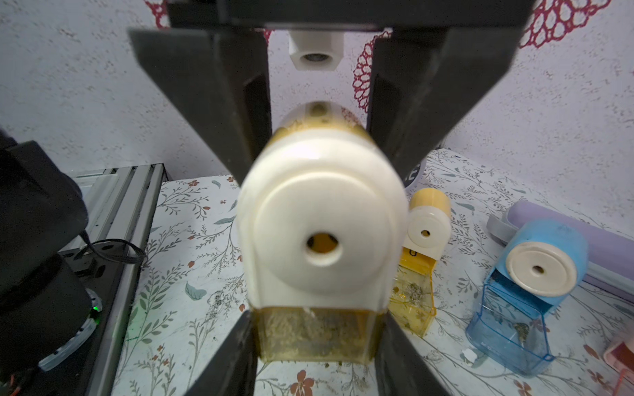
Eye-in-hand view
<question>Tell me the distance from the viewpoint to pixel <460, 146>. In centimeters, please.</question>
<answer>66.2 centimeters.</answer>
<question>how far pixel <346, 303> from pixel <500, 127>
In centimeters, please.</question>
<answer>69.1 centimeters.</answer>
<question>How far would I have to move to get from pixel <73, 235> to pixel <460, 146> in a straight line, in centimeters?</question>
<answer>78.7 centimeters.</answer>
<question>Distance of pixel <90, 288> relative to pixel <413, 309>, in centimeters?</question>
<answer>32.0 centimeters.</answer>
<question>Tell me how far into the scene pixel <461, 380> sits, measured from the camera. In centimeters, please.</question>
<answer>19.6 centimeters.</answer>
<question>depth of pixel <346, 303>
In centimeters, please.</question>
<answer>7.2 centimeters.</answer>
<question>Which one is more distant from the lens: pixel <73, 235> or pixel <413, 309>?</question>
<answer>Pixel <413, 309>.</answer>
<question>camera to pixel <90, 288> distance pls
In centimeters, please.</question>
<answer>21.8 centimeters.</answer>
